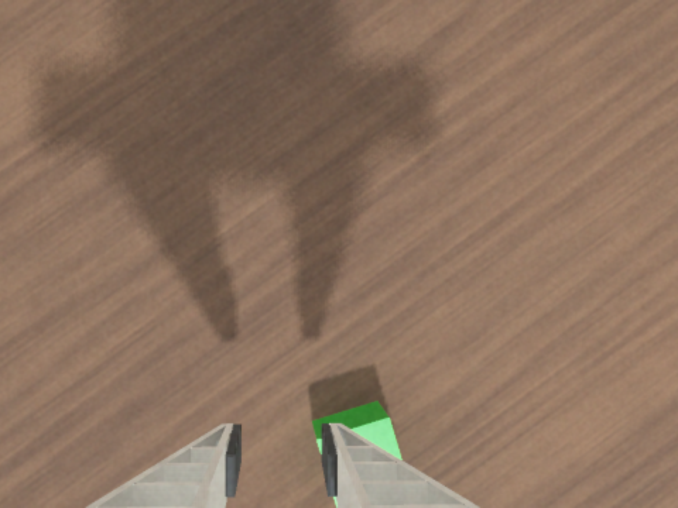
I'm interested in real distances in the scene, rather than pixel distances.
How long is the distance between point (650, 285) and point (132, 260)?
0.508 ft

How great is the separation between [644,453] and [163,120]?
0.574ft

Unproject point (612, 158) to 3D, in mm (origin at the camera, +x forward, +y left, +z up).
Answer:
(216, -82, 29)

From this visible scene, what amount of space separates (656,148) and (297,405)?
13.2cm

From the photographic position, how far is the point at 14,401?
0.651 ft

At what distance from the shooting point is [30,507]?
199 mm

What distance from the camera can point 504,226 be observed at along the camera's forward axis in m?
0.213

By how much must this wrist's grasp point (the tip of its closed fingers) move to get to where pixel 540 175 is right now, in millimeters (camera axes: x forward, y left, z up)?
(49, -74, 68)

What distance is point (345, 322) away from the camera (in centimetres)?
20.8

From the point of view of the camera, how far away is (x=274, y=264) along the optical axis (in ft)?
0.675

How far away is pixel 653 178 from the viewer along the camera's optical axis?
217mm

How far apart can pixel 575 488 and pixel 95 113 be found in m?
0.181

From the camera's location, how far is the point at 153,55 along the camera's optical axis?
0.202m

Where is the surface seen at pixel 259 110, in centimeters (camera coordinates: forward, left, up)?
(20.5, 2.3, 4.2)

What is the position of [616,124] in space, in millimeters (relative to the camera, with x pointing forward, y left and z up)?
(216, -83, 39)

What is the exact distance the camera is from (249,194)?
20.5cm

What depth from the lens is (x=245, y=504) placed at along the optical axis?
0.206 meters

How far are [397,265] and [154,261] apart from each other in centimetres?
7.2

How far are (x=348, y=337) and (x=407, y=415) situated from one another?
0.029 m
